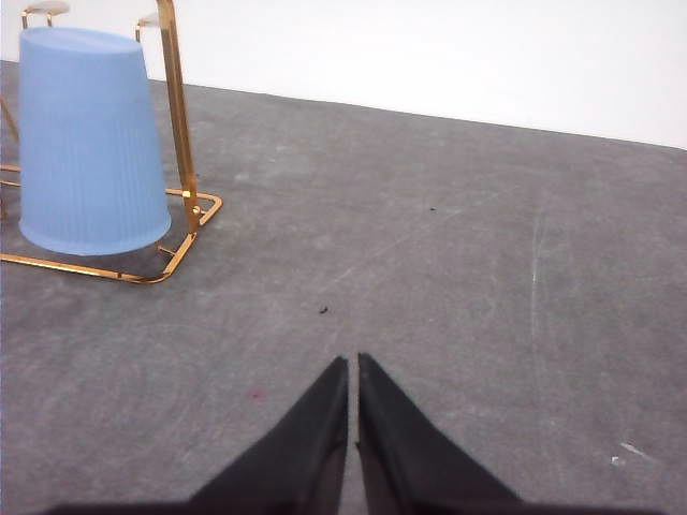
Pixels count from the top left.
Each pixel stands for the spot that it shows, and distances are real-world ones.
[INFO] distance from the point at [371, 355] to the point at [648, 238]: 30.7cm.
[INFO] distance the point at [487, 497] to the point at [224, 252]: 31.9cm.
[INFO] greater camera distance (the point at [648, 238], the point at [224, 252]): The point at [648, 238].
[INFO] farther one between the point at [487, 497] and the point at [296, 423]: The point at [296, 423].
